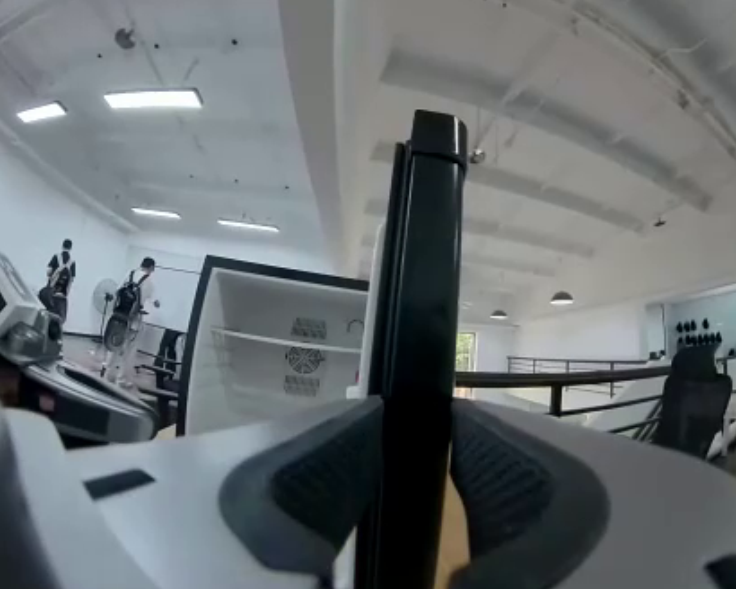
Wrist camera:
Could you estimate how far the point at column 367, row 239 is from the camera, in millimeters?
6067

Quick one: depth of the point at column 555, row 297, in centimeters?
564.9

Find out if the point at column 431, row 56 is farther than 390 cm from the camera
no

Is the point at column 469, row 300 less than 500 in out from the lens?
yes

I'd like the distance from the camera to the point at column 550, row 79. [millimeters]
1771

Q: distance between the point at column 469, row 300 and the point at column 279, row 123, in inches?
219.9

